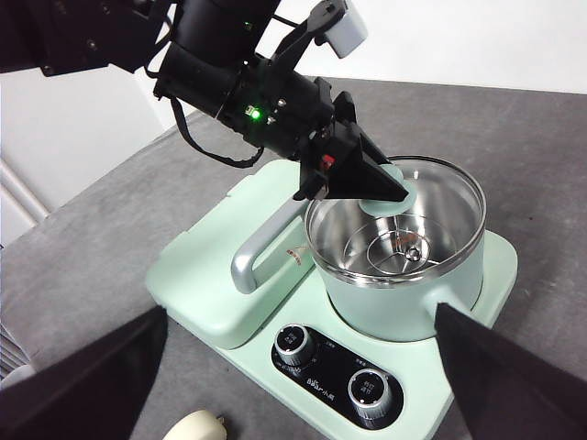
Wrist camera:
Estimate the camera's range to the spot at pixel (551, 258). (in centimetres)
44.8

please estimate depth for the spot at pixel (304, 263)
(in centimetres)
44.9

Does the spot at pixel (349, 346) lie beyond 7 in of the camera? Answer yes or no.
Yes.

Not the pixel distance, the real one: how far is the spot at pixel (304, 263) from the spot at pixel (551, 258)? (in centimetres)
26.7

